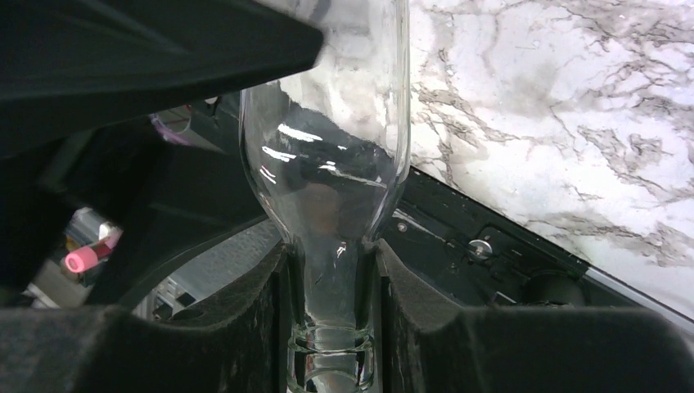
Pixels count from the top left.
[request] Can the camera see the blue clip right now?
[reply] no
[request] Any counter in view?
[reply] yes
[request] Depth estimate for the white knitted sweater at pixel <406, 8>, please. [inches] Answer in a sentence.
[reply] I can't see the white knitted sweater here.
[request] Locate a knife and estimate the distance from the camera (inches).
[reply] I'd need a view that shows the knife, and this one doesn't.
